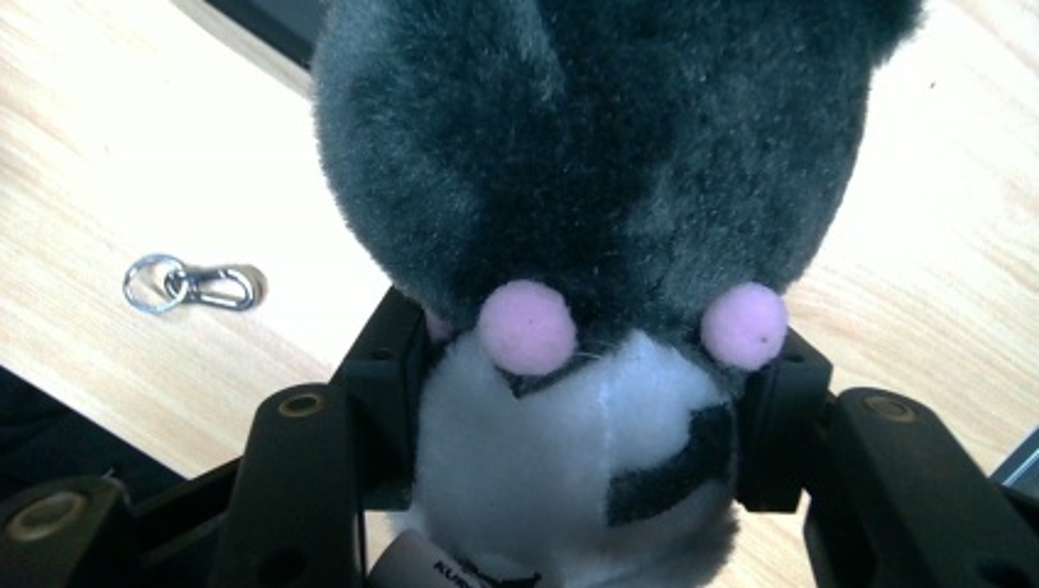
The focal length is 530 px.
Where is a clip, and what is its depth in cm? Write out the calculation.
Location: (162, 285)
Edges: (123, 284), (260, 284)
Apparent size = 260 - 123 = 137 px
Actual size: about 7.5 cm
Depth = focal length * actual size / apparent size = 530 * 7.5 / 137 = 29.0 cm
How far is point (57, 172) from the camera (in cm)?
27.1
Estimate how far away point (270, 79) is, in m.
0.26
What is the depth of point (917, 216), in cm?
25.8
